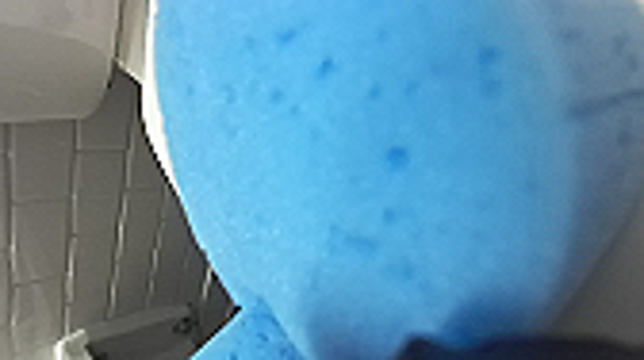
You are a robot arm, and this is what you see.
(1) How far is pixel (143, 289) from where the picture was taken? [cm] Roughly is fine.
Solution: Pixel (143, 289) appears at a camera distance of 78 cm.
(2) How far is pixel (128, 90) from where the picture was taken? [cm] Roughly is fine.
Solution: Pixel (128, 90) appears at a camera distance of 56 cm.
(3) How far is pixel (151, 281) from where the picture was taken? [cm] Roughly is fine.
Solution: Pixel (151, 281) appears at a camera distance of 78 cm.
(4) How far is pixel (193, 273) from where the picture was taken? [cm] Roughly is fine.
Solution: Pixel (193, 273) appears at a camera distance of 86 cm.
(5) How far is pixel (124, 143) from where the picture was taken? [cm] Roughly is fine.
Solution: Pixel (124, 143) appears at a camera distance of 59 cm.
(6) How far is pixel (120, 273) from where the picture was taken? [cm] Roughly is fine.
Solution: Pixel (120, 273) appears at a camera distance of 71 cm.
